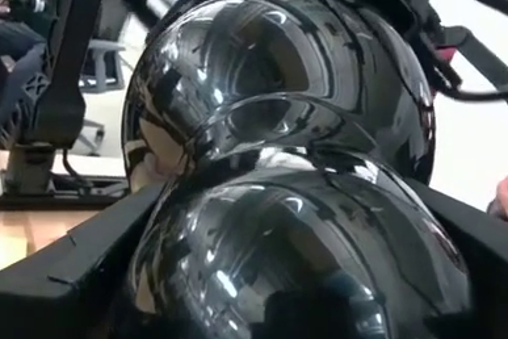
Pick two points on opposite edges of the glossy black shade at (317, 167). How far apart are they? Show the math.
True size ≈ 8.5 cm
Edge pixels: (126, 167), (429, 167)
Size in the image = 429 − 126 = 303 px
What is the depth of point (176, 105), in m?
0.11
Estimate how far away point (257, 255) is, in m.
0.07
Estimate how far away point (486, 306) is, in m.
0.07
